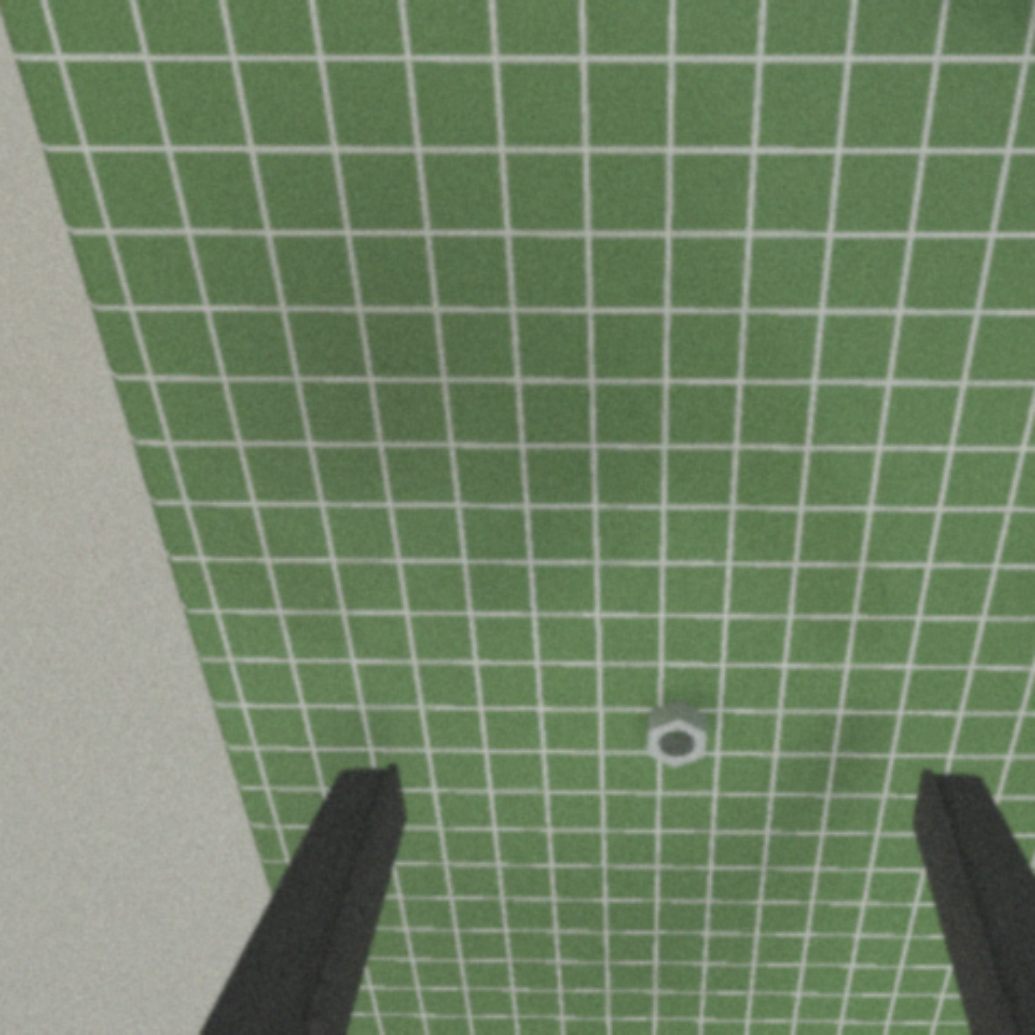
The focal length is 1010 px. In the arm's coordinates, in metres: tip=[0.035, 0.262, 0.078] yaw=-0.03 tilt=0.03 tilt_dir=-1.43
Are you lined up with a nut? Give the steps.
Nut: pixel (675, 744)
Going straight down, the gripper lands at: (657, 668)
Gap right in the image ≈ 0.003 m
Gap up in the image ≈ -0.016 m
Image right, in the arm's axes = (cos(yaw), sin(yaw)) = (cos(-0.03), sin(-0.03)) = (1.000, -0.030)
Image up, in the arm's axes = (-sin(yaw), cos(yaw)) = (0.030, 1.000)
Move = gap right × image right + gap up × image up = 0.003 × (1.000, -0.030) + (-0.016) × (0.030, 1.000) = (0.003, -0.016) m
Target = tip + move = (0.035, 0.262) + (0.003, -0.016) = (0.038, 0.246) m
Distance to move = √(0.003² + (-0.016)²) = 0.016 m
Lined up (within 0.02 m)? 0.016 < 0.02, so yes
